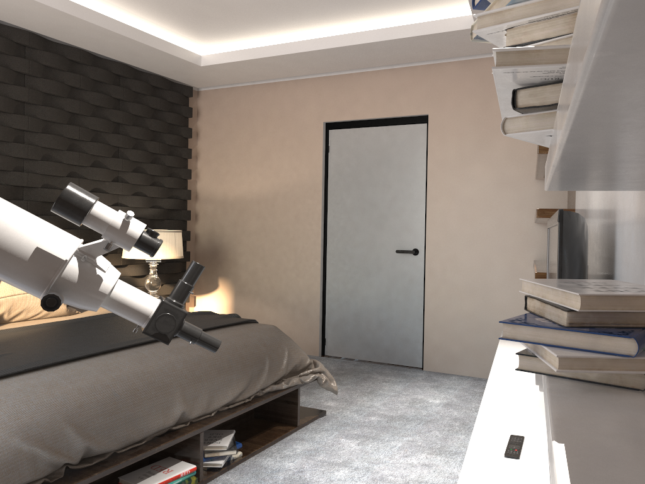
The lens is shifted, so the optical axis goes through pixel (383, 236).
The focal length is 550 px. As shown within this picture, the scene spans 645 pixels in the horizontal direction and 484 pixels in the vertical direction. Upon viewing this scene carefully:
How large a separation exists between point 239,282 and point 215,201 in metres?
0.84

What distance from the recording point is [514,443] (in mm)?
1947

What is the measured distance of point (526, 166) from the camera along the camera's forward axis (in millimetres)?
4181

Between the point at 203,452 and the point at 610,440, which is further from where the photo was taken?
the point at 203,452

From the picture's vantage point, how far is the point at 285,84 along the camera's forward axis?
5.11 metres

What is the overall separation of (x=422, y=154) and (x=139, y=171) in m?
2.49

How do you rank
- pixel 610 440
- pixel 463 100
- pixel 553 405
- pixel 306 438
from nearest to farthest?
pixel 610 440 → pixel 553 405 → pixel 306 438 → pixel 463 100

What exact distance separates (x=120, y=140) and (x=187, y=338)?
4334 mm

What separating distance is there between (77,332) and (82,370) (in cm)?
52

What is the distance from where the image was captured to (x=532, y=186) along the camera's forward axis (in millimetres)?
4163

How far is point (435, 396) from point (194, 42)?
345cm

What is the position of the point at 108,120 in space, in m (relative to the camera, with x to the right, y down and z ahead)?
(-2.25, -0.94, 4.52)

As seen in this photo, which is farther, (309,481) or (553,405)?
(309,481)

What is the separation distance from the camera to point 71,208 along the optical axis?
0.71 meters

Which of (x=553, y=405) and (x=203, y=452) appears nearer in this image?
(x=553, y=405)

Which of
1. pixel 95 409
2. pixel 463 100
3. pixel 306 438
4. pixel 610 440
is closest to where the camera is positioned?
pixel 610 440

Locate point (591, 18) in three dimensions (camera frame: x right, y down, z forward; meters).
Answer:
(0.09, -0.09, 0.24)

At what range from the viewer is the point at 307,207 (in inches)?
197

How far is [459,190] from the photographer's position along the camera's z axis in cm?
440

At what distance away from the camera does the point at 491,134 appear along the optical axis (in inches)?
169

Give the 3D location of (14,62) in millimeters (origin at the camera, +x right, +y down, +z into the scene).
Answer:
(-2557, -1210, 3845)

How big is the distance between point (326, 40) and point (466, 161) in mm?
1411

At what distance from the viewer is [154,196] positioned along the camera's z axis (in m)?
4.98
